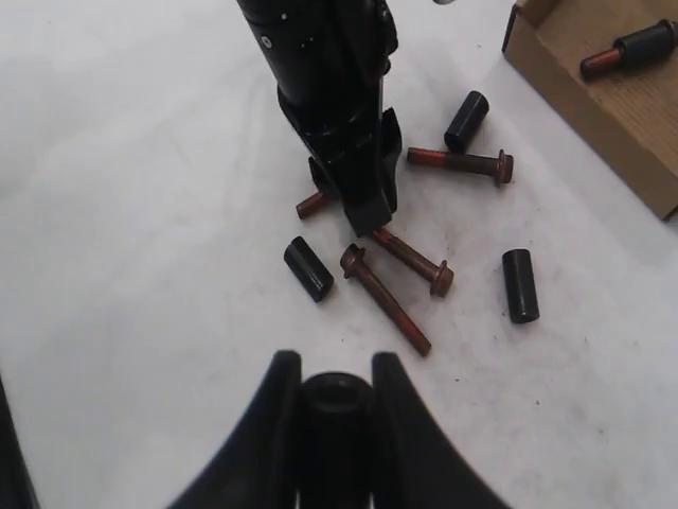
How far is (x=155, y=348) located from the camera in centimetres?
31.5

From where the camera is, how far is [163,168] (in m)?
0.352

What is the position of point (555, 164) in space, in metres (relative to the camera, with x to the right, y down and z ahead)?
(0.124, -0.039, 0.313)

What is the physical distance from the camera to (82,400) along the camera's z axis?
0.312m

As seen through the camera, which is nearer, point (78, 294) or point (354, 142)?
point (354, 142)

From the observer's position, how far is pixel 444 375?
0.285 metres

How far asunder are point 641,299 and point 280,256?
203 mm

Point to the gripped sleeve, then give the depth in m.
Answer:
(334, 425), 0.094 m

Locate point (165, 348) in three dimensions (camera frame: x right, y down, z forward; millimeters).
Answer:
(-108, 70, 314)

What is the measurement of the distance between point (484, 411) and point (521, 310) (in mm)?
57

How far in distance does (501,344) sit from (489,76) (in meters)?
0.168

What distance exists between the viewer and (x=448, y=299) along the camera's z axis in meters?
0.298

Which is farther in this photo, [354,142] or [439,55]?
[439,55]

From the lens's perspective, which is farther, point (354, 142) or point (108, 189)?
point (108, 189)

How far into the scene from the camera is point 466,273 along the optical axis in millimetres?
301

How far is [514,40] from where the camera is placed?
0.330 m

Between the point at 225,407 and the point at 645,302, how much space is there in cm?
23.7

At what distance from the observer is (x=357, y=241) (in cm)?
31.6
